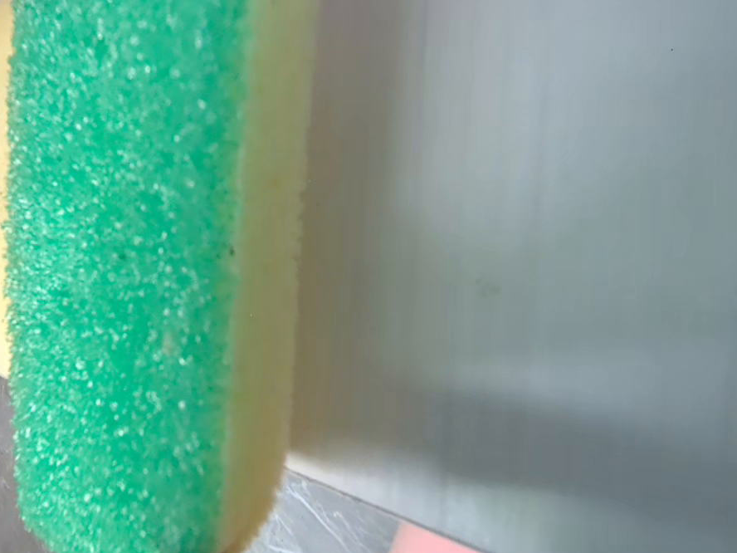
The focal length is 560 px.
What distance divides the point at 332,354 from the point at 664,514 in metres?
0.056

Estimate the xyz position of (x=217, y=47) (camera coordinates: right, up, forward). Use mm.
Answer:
(-22, 32, 79)

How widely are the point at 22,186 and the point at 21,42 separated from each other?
30mm

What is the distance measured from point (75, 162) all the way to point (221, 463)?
6.0 centimetres

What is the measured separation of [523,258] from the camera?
10.4cm

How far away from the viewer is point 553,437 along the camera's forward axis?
103 millimetres

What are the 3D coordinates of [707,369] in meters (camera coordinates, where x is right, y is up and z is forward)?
(0.043, -0.012, 0.094)

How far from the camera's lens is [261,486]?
0.298 ft

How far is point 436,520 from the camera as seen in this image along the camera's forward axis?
112 mm

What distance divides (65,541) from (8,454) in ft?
0.917

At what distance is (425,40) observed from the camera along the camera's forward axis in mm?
110

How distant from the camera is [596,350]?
0.328 ft

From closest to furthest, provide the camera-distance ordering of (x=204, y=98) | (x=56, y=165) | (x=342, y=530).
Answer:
(x=204, y=98) < (x=56, y=165) < (x=342, y=530)

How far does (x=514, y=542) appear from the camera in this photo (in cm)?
10.6

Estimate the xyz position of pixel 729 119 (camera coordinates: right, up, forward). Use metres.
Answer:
(0.045, 0.020, 0.092)

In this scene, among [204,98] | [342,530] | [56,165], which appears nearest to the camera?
[204,98]

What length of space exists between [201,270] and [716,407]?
0.237ft

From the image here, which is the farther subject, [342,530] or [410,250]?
[342,530]

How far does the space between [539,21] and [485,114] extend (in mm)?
15

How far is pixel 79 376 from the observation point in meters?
0.098

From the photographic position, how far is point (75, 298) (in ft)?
0.322

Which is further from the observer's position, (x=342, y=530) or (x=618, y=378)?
(x=342, y=530)

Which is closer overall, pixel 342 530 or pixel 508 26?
pixel 508 26
